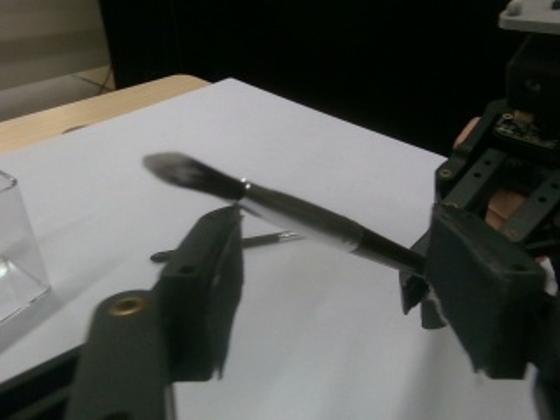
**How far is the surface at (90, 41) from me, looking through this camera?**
Depth: 1596mm.

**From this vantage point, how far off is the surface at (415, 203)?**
The camera is 398mm from the surface at (415, 203).

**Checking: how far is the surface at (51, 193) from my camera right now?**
That's 335mm.

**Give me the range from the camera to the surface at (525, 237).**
147mm or so.

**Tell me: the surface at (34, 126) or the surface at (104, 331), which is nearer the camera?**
The surface at (104, 331) is closer to the camera.

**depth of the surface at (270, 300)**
Looks like 275mm.

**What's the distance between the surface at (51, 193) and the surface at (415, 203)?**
Somewhere around 347mm.

